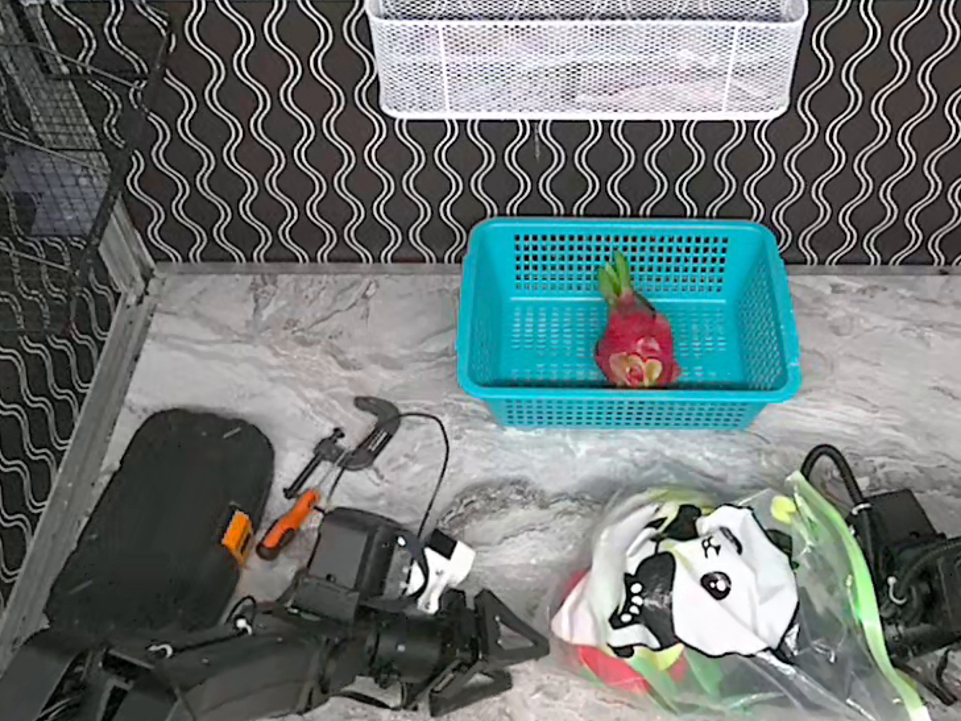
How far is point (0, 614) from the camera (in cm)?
98.9
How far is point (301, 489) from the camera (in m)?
1.026
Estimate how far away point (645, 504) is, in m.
0.883
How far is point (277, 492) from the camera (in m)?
1.030
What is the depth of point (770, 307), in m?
1.065
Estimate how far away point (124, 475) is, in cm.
98.0
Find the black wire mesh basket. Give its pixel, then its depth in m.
(15, 128), 1.025 m
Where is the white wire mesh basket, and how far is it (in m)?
(579, 38), 1.053 m
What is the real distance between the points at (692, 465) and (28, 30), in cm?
80.3
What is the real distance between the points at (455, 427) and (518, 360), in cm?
11.9
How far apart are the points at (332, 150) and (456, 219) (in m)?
0.170
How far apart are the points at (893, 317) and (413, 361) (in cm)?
58.1
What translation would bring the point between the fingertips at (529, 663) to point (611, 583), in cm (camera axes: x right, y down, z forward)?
7.0, -7.6, -2.4
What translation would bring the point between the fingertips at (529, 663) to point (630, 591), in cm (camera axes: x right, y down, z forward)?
8.4, -7.8, -6.3
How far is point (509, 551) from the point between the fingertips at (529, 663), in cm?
14.6
